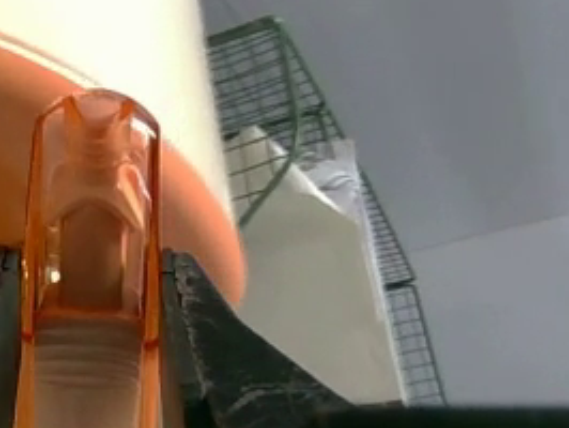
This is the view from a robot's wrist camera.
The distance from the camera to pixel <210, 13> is 19 inches.
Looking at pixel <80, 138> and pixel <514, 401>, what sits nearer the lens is pixel <80, 138>.
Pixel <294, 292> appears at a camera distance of 15 inches.
